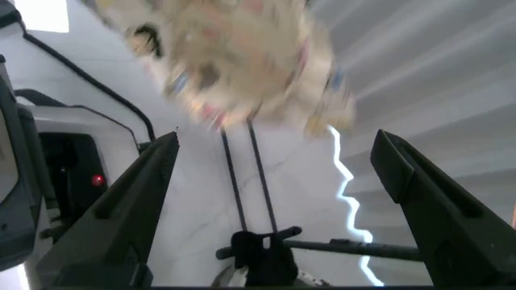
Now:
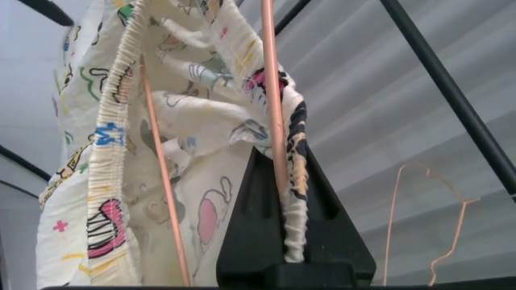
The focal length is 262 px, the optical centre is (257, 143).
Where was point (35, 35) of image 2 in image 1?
out of view
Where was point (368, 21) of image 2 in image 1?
out of view
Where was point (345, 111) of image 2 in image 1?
[456, 28]
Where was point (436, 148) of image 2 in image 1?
out of view
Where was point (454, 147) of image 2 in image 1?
out of view
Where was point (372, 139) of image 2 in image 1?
[492, 65]
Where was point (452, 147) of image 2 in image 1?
out of view
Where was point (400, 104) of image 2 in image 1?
out of view
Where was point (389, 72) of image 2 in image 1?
out of view
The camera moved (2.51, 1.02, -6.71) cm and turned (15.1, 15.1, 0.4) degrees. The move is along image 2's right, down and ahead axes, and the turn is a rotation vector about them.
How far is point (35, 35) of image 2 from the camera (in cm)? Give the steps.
Match in image 1: out of view, so can't triangulate
Depth ~ 111.4 cm
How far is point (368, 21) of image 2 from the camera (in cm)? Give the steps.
Match in image 1: out of view, so can't triangulate
Depth ~ 113.3 cm
